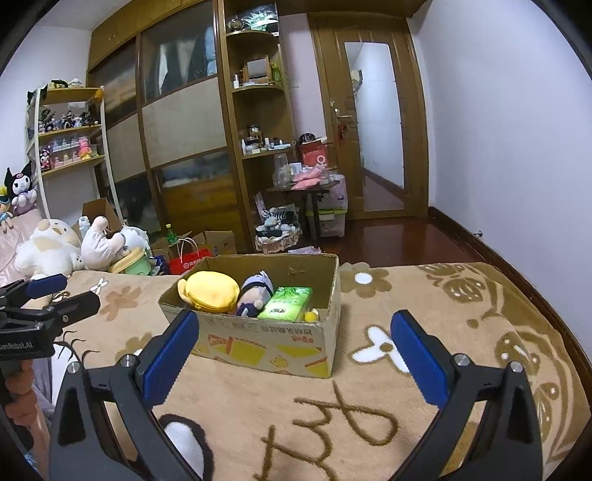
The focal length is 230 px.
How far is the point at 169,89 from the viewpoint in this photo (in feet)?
3.64

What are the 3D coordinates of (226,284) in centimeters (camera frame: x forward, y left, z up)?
(34.2, 10.7, -6.0)

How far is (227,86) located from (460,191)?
5.787ft

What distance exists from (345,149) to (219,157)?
101.9 cm

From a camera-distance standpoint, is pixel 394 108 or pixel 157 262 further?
pixel 394 108

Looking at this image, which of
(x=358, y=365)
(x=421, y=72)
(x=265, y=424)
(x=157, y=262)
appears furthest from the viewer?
(x=421, y=72)

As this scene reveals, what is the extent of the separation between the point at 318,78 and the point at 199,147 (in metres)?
1.13

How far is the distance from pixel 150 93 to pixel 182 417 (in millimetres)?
1822

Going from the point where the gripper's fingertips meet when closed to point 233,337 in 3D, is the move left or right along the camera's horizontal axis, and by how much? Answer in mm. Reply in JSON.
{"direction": "left", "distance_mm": 78}

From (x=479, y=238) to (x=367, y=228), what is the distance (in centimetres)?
93.8

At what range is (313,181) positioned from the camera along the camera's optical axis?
114.2 cm

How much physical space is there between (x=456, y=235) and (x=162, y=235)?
7.619 ft

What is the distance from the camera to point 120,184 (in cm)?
143.0

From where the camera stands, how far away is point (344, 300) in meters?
0.40

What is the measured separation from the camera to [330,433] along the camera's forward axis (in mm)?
188

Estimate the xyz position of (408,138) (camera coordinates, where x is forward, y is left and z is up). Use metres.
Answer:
(1.650, -0.989, 0.936)

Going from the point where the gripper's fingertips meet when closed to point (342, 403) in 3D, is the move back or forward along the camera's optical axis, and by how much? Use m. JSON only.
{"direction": "forward", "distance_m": 0.094}

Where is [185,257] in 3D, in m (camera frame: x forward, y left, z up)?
(1.040, 0.540, -0.057)

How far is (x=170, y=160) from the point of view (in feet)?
4.29

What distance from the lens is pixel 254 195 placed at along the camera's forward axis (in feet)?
4.77

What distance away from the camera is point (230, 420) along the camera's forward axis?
0.701ft

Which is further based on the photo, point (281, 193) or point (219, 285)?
point (281, 193)

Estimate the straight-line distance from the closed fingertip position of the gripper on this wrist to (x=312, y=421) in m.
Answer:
0.18

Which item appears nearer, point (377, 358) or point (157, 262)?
point (377, 358)

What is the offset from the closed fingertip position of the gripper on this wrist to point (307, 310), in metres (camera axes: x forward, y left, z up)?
(0.168, -0.016, -0.050)

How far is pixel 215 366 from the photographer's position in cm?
29.7

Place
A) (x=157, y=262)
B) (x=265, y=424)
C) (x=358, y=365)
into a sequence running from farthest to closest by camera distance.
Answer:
(x=157, y=262) > (x=358, y=365) > (x=265, y=424)
